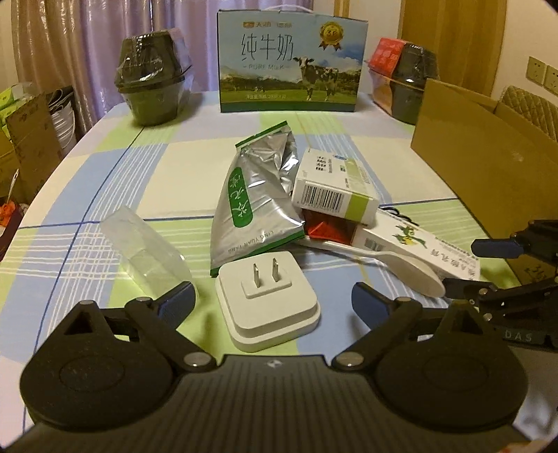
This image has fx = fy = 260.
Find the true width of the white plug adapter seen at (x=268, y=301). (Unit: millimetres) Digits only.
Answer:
62
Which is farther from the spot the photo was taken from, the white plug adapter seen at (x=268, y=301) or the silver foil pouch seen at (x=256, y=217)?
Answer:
silver foil pouch
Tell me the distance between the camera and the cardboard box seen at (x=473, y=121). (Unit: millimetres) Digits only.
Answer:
241
